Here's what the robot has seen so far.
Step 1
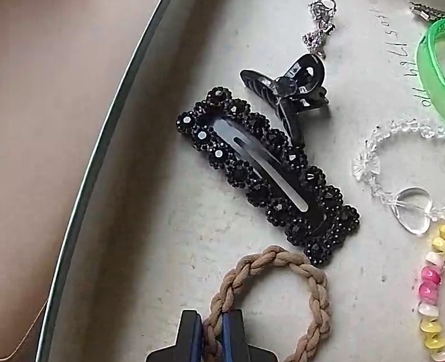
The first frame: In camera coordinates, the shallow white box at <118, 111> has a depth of 0.119 m.
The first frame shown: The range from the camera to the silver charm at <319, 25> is 0.162 m.
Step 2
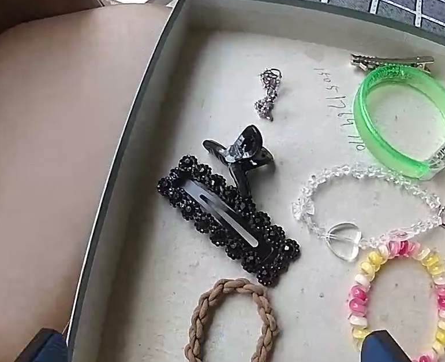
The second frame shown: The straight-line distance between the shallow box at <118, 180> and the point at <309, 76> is 0.137 m.
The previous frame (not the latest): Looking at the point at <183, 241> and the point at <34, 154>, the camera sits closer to the point at <183, 241>.
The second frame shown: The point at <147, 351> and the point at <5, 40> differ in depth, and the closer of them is the point at <147, 351>.
